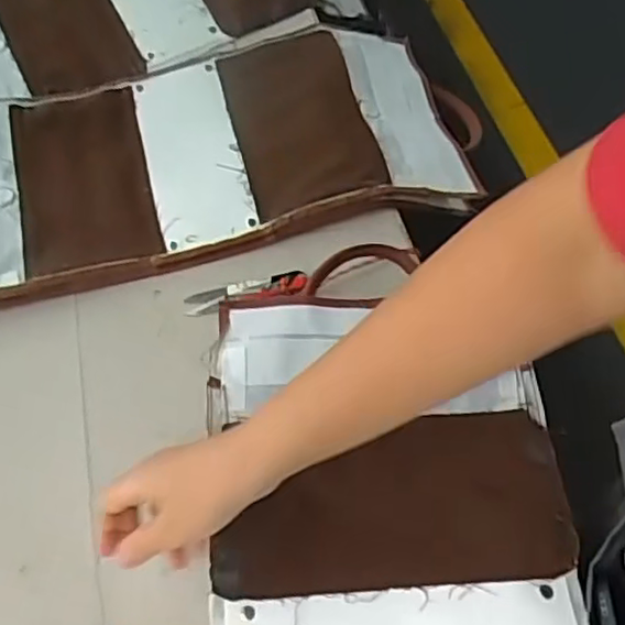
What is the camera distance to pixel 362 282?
60.7 cm

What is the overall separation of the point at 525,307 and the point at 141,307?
1.212 ft

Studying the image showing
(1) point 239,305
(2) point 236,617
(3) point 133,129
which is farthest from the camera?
(3) point 133,129

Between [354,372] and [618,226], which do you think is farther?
[354,372]

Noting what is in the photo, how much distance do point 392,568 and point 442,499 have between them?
0.202 ft

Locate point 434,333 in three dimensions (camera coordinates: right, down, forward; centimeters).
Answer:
(6.2, 1.1, 36.4)

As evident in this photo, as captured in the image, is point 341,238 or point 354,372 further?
point 341,238

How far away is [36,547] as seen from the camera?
20.13 inches

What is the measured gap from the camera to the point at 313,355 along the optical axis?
0.534 meters

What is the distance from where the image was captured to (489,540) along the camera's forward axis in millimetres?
493

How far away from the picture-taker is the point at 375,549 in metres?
0.493

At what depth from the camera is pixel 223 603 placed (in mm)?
477

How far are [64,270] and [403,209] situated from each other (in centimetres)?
30.4

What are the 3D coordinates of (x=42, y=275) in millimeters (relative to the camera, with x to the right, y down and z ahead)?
(-232, -32, 603)

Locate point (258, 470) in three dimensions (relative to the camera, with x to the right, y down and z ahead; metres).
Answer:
(-0.030, 0.087, 0.386)

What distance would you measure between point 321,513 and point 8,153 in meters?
0.456

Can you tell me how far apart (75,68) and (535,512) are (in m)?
0.632

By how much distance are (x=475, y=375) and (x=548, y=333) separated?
0.041 m

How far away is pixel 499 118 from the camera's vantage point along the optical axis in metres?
1.994

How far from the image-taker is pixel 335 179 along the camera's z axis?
0.635 metres

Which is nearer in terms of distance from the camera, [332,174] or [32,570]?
[32,570]

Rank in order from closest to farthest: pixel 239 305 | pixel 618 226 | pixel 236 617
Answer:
pixel 618 226 < pixel 236 617 < pixel 239 305

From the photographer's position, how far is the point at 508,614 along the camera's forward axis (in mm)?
466
